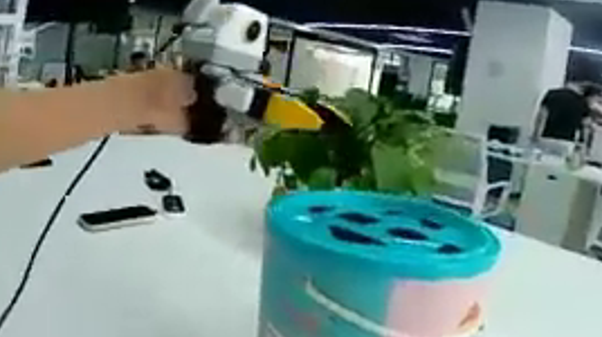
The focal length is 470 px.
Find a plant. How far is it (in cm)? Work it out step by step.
Pixel: (376, 151)
Endpoints: (260, 136), (431, 144)
Apparent size = √((431 − 260)² + (144 − 136)²) = 171 px
True size ≈ 30.7 cm
Distance = focal length × true size ÷ apparent size = 470 × 30.7 ÷ 171 = 84.4 cm
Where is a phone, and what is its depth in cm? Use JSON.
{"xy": [126, 216], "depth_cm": 85.5}
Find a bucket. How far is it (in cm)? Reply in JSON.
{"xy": [376, 279], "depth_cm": 31.5}
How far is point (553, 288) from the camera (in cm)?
87.1
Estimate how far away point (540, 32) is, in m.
5.094
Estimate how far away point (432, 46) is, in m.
5.815
